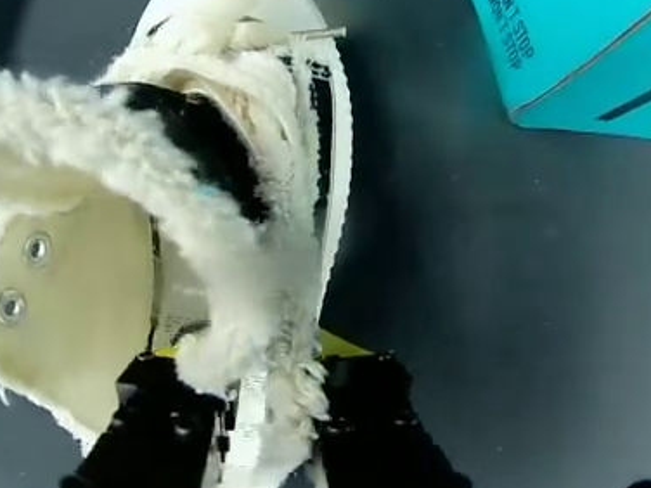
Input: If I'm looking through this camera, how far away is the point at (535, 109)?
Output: 15.4 cm
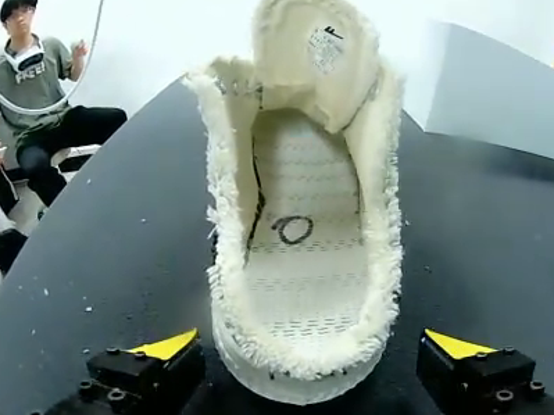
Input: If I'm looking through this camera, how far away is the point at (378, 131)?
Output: 11.5 cm
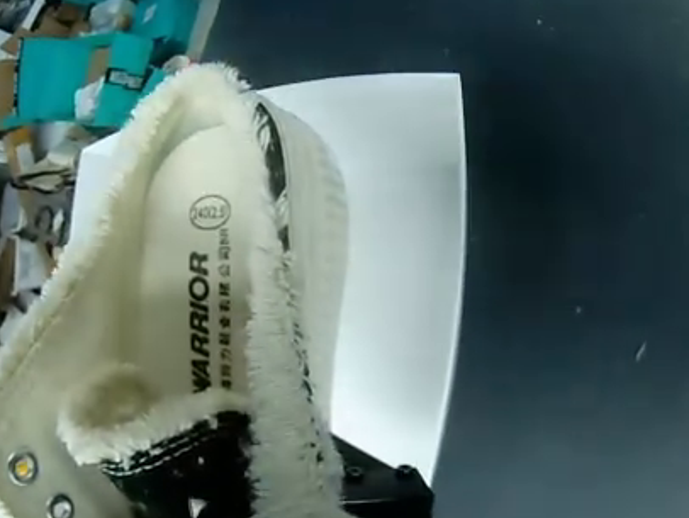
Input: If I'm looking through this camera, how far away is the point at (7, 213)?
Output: 131.4 cm
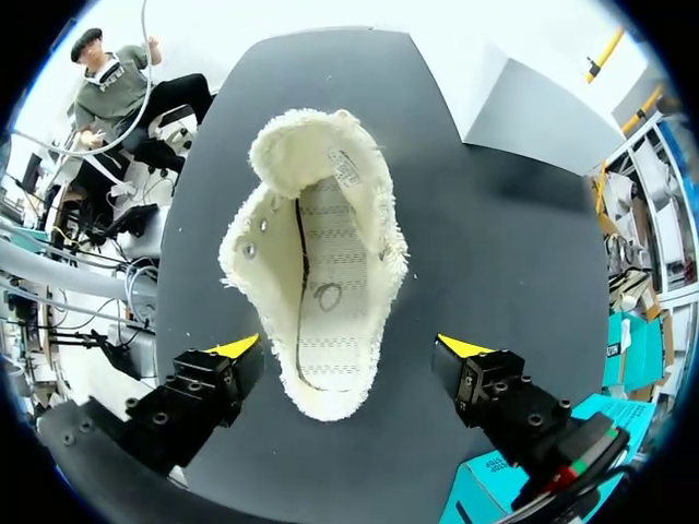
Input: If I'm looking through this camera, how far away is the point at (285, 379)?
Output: 14.3 cm
